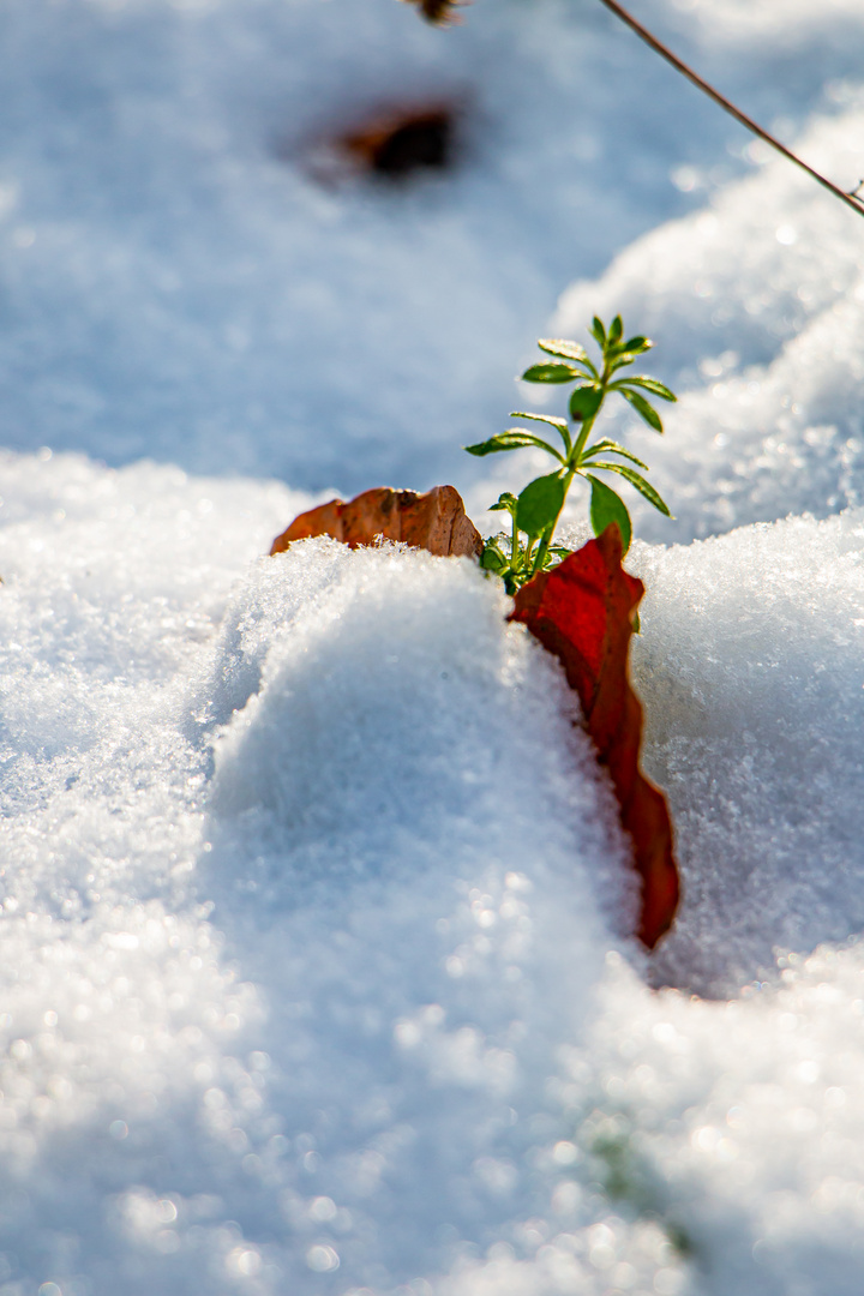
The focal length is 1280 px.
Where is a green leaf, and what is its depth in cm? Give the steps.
Pixel: (511, 443)
Edges: (462, 448), (552, 447)
Size in pixels = √((552 − 462)² + (448 − 447)²) = 90 px
Actual size ≈ 1.4 cm
Distance = focal length × actual size ÷ size in pixels = 1280 × 1.4 ÷ 90 = 19.9 cm
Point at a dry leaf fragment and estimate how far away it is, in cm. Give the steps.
Pixel: (607, 699)
Edges: (573, 555), (666, 928)
Size in pixels = √((666 − 573)² + (928 − 555)²) = 384 px
Actual size ≈ 5.6 cm
Distance = focal length × actual size ÷ size in pixels = 1280 × 5.6 ÷ 384 = 18.7 cm
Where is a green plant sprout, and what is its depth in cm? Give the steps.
Pixel: (574, 453)
Edges: (515, 593), (623, 325)
Size in pixels = √((623 − 515)² + (593 − 325)²) = 289 px
Actual size ≈ 4.5 cm
Distance = focal length × actual size ÷ size in pixels = 1280 × 4.5 ÷ 289 = 19.9 cm
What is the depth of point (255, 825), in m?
0.186
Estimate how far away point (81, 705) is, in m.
0.231
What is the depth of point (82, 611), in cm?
25.6
